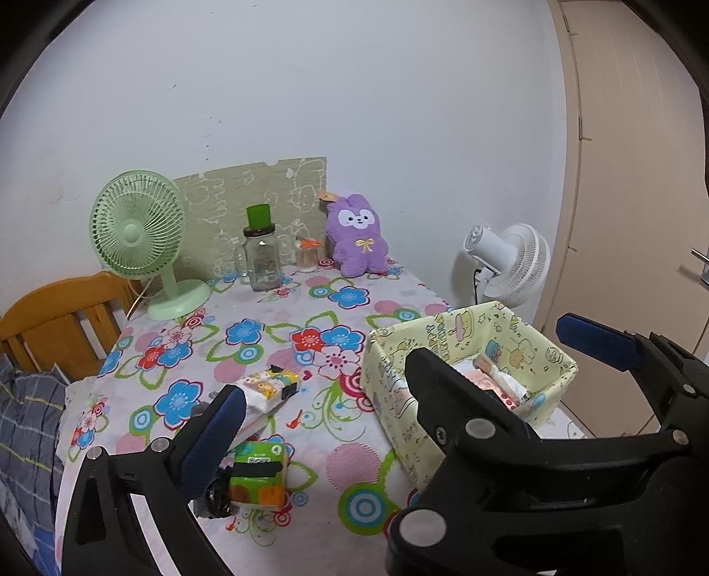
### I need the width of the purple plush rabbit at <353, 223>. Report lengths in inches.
4.5 in

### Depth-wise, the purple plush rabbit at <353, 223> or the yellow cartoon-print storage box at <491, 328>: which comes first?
the yellow cartoon-print storage box

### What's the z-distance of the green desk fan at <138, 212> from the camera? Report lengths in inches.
13.1 in

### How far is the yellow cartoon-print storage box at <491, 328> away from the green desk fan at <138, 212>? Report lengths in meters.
0.590 m

